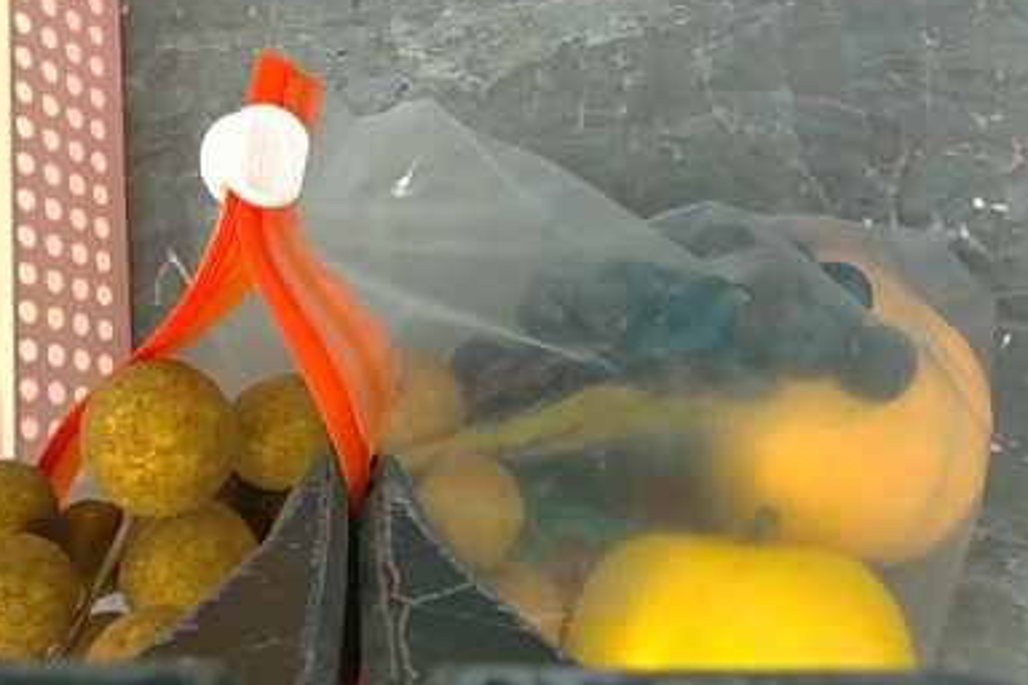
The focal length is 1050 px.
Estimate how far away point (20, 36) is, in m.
0.408
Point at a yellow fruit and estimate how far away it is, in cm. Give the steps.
Pixel: (159, 426)
Endpoints: (157, 362), (157, 515)
Apparent size = 515 − 362 = 153 px
True size ≈ 2.6 cm
Depth = focal length × true size ÷ apparent size = 1050 × 2.6 ÷ 153 = 17.8 cm
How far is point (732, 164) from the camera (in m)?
0.355
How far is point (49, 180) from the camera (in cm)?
41.4
